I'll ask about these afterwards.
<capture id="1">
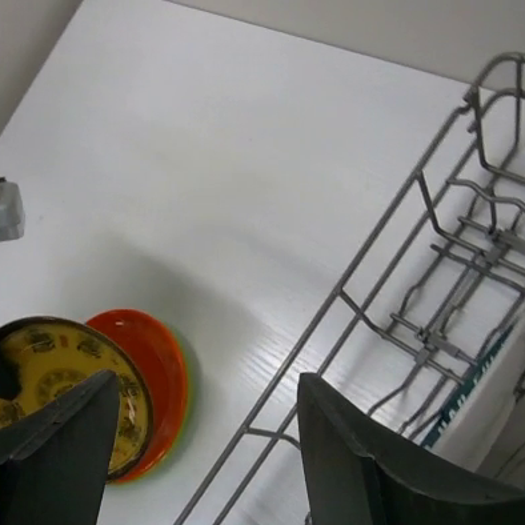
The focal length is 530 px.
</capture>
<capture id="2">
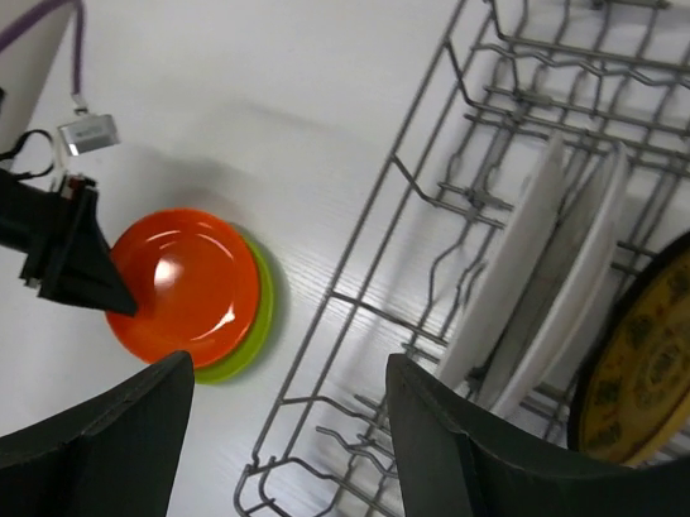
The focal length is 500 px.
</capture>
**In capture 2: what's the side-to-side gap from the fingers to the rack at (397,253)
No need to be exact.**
Right by 8 centimetres.

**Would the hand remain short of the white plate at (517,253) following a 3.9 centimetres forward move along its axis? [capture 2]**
Yep.

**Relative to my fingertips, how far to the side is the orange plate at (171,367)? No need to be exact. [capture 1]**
Left by 4 centimetres.

